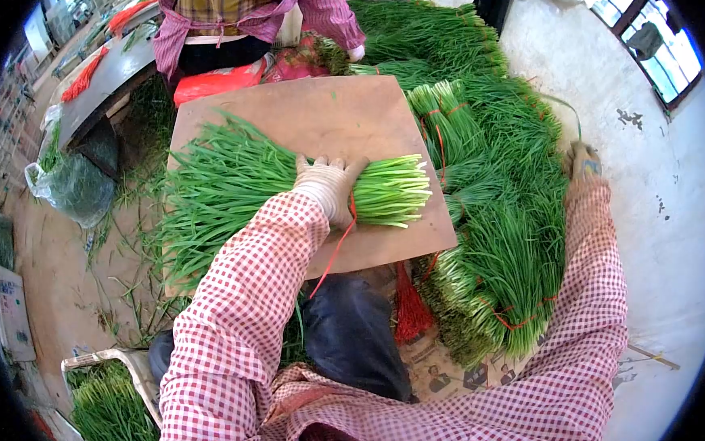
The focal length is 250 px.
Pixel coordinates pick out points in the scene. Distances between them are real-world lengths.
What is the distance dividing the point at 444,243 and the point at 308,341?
322 millimetres

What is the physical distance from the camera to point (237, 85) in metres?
0.633

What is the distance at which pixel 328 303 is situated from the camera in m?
0.376

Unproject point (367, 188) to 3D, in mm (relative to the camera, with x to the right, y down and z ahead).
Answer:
(24, -51, 398)

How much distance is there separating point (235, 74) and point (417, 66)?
2.606ft

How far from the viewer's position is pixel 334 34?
66.4 centimetres

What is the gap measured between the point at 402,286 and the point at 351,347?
48.0cm

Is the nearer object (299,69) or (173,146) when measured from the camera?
(173,146)

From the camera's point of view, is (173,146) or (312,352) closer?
(312,352)

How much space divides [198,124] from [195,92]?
0.258 meters

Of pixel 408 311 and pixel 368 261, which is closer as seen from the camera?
pixel 368 261

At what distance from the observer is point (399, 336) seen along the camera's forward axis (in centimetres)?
76.9

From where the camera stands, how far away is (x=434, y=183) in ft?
1.683

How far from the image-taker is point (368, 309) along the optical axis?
1.230 feet

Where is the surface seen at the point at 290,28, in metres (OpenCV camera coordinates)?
(-0.338, -1.045, 1.019)

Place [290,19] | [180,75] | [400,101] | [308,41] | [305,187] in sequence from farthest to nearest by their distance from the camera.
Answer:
[308,41], [290,19], [180,75], [400,101], [305,187]

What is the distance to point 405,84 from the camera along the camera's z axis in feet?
2.989

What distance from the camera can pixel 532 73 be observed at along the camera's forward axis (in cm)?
91.4

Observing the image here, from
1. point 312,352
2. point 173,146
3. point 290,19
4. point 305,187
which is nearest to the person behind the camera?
point 305,187

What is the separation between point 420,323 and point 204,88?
1.064 metres

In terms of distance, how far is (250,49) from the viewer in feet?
5.570

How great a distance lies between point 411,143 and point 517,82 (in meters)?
1.007

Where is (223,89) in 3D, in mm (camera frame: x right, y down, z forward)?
(-401, -406, 615)
